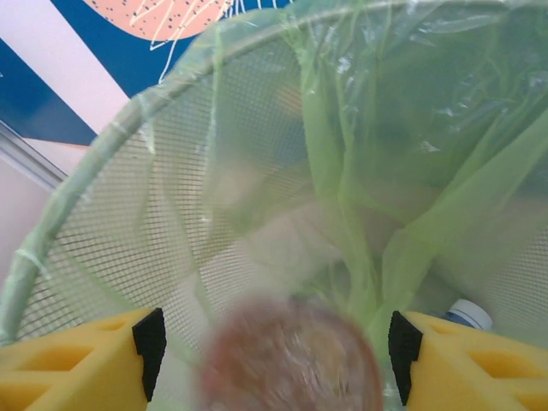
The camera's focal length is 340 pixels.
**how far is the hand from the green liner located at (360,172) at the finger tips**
16.8 cm.

